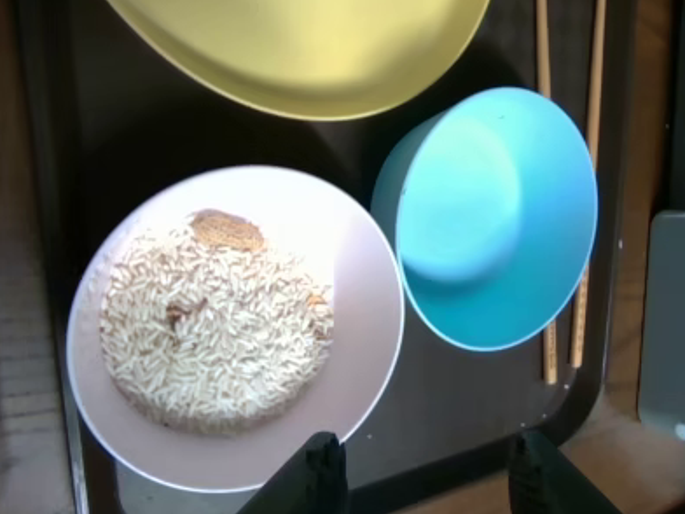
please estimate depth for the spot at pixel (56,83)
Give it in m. From the viewpoint of this photo, the spot at pixel (56,83) is 0.212 m away.
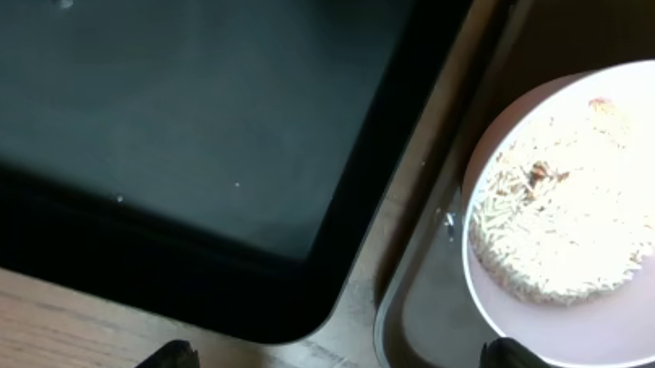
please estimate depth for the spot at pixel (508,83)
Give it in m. From the viewpoint of this photo, the spot at pixel (508,83) is 0.213 m away.
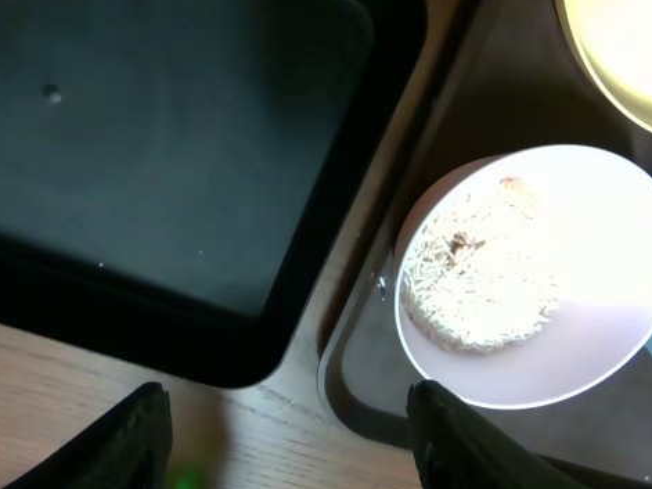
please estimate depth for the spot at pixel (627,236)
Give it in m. From the viewpoint of this photo, the spot at pixel (627,236) is 0.214 m away.
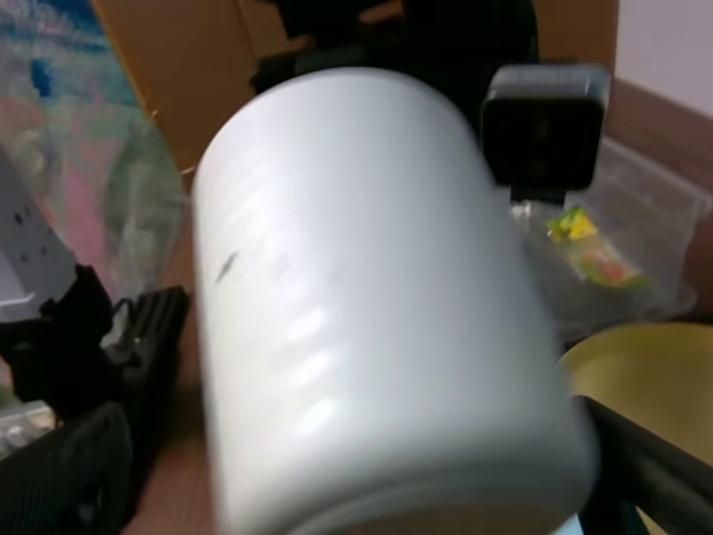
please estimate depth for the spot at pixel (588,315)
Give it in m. From the viewpoint of this photo, the spot at pixel (588,315) is 0.435 m away.
